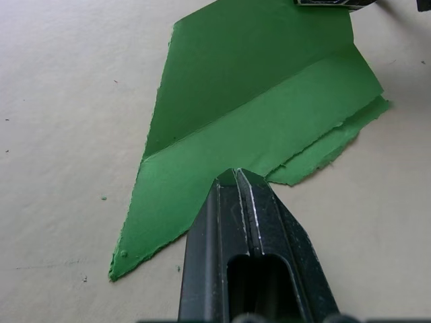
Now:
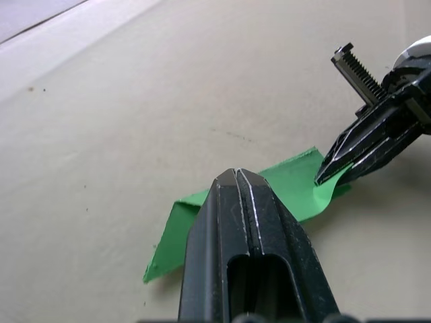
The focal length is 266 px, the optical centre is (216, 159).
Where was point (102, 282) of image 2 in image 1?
[22, 242]
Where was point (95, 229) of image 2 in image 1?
[17, 171]
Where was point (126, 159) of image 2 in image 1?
[67, 81]
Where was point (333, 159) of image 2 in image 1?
moved
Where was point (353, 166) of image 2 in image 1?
moved
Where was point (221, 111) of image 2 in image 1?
hidden
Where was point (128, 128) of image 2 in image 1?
[72, 40]
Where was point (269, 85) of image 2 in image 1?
out of view
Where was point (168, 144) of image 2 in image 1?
[127, 60]
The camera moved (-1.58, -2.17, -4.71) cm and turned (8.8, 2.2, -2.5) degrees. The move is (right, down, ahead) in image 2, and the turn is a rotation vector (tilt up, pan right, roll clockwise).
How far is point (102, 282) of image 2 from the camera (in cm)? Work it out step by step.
Match in image 1: (22, 242)
Lens distortion: small
Corrected for the turn = (22, 242) rotated by (-8.8, -2.2, 2.5) degrees = (-12, 283)
Disparity in x = -12 - 102 = -114 px
Pixels from centre = -12 - 216 = -228 px
Depth = (focal length * move right - pixels from centre * move ahead) / disparity = (266 * (-1.58) - (-228) * (-4.71)) / (-114) = (-420.28 - 1073.88) / (-114) = -1494.16 / (-114) = 13.1 cm
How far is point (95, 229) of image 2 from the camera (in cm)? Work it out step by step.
Match in image 1: (17, 171)
Lens distortion: too large to triangulate
Estimated depth ≈ 14.5 cm
